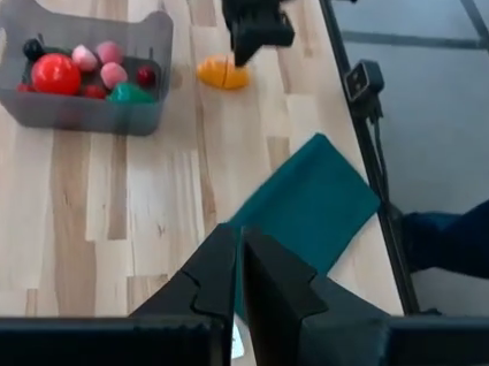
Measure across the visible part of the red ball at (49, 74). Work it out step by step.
Actual span ≈ 5.6 cm
Opposite edges: (31, 74), (81, 74)
Span in pixels = 81 − 31 = 50 px
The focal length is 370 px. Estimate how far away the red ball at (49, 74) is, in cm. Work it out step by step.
Depth = focal length × actual span / span in pixels = 370 × 5.6 / 50 = 41.4 cm
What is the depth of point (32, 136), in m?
0.445
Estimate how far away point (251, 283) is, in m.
0.089
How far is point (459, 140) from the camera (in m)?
1.728
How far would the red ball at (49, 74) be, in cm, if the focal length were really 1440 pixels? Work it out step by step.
Depth = focal length × actual span / span in pixels = 1440 × 5.6 / 50 = 161.3 cm
